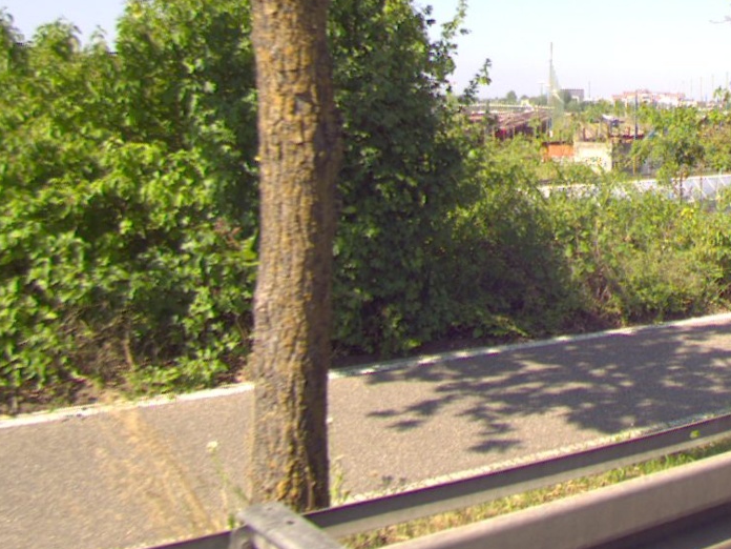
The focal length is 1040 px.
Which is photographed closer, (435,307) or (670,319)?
(435,307)

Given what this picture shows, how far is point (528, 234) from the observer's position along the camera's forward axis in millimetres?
8083

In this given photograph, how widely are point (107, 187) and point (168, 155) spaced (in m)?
0.34

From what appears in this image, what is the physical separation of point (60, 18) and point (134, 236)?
1.38 meters

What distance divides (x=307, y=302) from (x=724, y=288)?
12.7 ft

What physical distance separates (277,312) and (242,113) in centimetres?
108

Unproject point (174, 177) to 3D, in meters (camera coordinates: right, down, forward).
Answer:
(-0.97, -0.51, 5.85)

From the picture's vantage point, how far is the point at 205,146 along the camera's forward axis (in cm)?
565

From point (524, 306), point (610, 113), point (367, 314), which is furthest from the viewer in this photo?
point (610, 113)

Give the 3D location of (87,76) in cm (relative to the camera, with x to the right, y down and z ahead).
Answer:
(-153, -109, 628)

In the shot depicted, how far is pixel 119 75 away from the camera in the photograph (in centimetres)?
608

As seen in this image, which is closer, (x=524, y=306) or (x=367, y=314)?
(x=367, y=314)

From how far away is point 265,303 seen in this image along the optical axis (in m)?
5.98

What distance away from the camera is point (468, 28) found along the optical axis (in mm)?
7349

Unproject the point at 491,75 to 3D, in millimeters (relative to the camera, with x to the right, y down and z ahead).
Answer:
(863, -1316, 7130)

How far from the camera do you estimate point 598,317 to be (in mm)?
7391

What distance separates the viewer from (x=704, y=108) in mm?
14479

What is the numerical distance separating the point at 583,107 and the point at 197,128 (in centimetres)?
491

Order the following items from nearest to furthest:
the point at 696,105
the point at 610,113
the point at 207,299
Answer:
the point at 207,299, the point at 610,113, the point at 696,105

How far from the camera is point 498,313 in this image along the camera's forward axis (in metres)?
6.86

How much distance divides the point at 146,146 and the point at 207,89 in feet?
2.93

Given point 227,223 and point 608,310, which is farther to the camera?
point 608,310

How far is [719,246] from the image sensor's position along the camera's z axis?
8079mm
